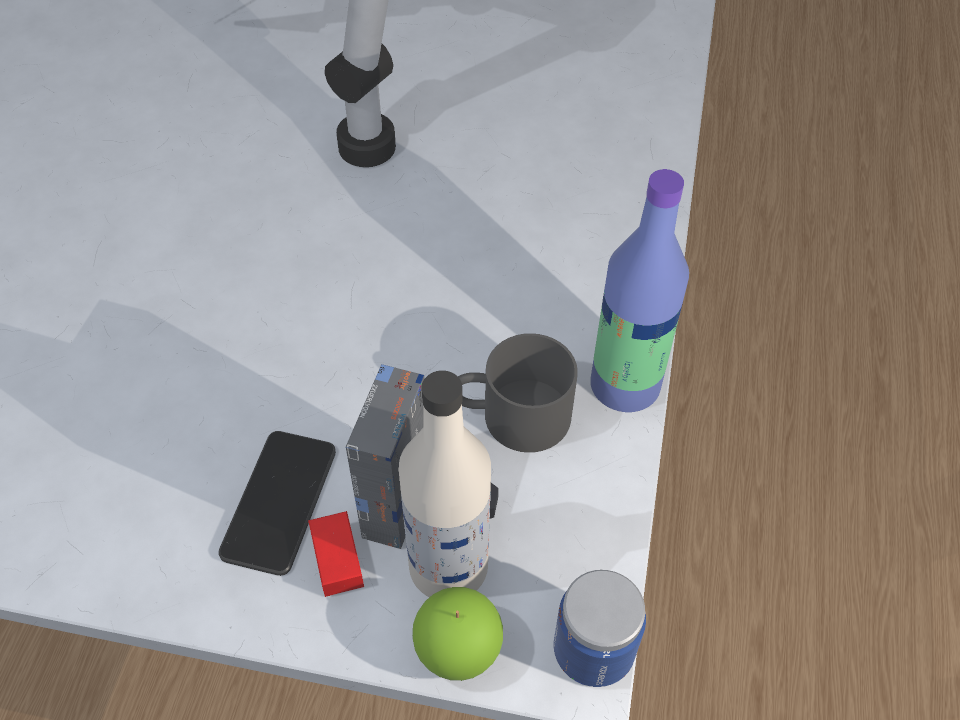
Between the mug located at <530, 383> and the bottle located at <641, 303>, the one more in the foreground is the bottle.
The picture puts the box located at <382, 451> at a depth of 91.6 cm.
The jar located at <599, 628> lies at roughly 90.5 cm from the camera.
Looking through the camera, the point at <263, 572> is about 103.7 cm away.
The Euclidean distance from the jar located at <599, 628> to the box located at <382, 451> measures 23.4 cm.
The bottle located at <641, 303> lies at a distance from the point at <763, 609> of about 110.8 cm.
Seen from the camera, the point at <645, 223> lies at a depth of 95.6 cm.
The z-distance from the camera to the point at <487, 186> is 134.1 cm.
